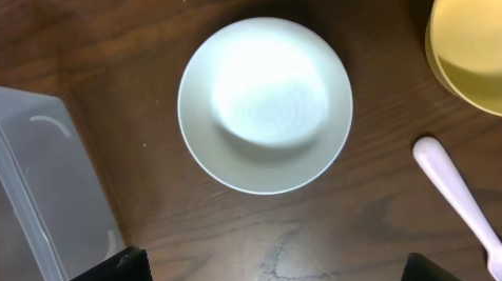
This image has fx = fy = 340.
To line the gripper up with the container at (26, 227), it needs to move 14.5 cm to the left.
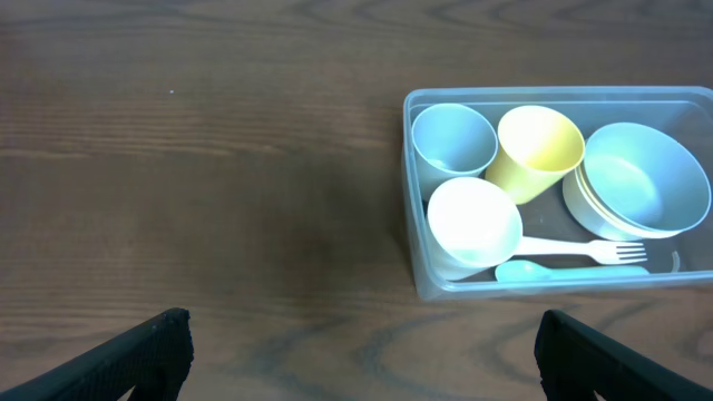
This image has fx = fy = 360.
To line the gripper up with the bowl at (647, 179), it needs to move 31.0 cm to the right.
